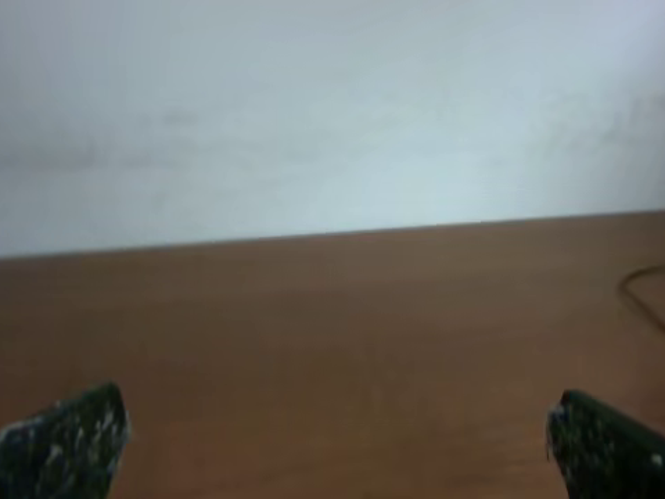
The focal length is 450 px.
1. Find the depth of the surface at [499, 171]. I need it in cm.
approx. 68.3 cm
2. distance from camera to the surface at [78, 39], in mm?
approx. 507 mm
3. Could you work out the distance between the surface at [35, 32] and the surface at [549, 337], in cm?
approx. 63.8 cm
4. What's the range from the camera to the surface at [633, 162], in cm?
approx. 72.5 cm
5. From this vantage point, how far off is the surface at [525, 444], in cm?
approx. 33.7 cm
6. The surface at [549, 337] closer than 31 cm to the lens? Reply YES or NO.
NO
